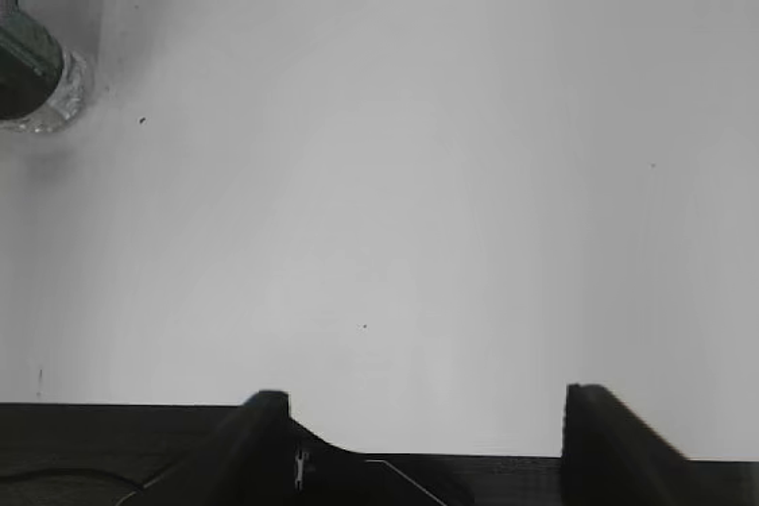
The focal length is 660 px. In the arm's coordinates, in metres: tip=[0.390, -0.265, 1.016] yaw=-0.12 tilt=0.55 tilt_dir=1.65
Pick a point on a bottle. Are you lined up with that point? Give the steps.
Bottle: pixel (35, 81)
Where the gripper would land: (473, 392)
Error right in the image ≈ -0.228 m
Error up in the image ≈ 0.166 m
Image right, in the arm's axes = (cos(yaw), sin(yaw)) = (cos(-0.12), sin(-0.12)) = (0.993, -0.120)
Image up, in the arm's axes = (-sin(yaw), cos(yaw)) = (0.120, 0.993)
Move = error right * image right + error up * image up = -0.228 * (0.993, -0.120) + 0.166 * (0.120, 0.993) = (-0.206, 0.192) m
Target = tip + move = (0.390, -0.265) + (-0.206, 0.192) = (0.184, -0.073) m
Distance to move = sqrt((-0.206)^2 + 0.192^2) = 0.282 m
Lined up (within 0.02 m)? 0.282 >= 0.02, so no
